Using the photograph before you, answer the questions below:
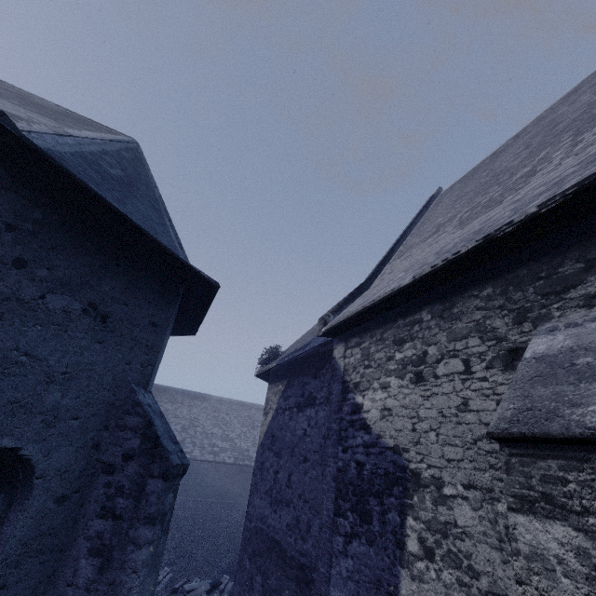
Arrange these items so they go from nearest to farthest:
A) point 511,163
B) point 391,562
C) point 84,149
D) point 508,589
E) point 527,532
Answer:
point 527,532 < point 508,589 < point 391,562 < point 84,149 < point 511,163

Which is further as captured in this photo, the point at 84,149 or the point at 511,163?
the point at 511,163

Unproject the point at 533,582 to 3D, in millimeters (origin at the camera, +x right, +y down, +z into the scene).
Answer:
(1357, 1642, 1720)

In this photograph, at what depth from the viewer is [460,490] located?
323cm

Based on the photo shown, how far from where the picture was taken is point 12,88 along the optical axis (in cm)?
727

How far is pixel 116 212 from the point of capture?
430cm

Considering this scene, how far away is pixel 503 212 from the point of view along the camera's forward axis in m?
3.93

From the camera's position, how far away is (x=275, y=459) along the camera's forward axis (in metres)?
9.22

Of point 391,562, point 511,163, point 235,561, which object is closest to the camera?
point 391,562

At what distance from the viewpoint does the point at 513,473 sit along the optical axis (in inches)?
78.5

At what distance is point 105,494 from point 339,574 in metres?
3.60

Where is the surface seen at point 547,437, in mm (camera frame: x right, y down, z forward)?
(1519, 849, 1817)

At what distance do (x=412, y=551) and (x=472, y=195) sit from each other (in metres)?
6.87

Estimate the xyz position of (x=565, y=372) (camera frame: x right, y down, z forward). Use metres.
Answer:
(1.96, 0.54, 2.18)

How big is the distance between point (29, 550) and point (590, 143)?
8802 millimetres

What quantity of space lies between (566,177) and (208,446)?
102ft

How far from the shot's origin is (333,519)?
4.96m

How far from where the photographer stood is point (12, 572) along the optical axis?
345 cm

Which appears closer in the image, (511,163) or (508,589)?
(508,589)

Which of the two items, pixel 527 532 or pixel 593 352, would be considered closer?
pixel 527 532

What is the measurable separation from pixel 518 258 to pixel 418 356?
178 centimetres

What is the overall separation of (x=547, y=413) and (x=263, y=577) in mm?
9109

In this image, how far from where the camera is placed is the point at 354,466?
16.1 ft
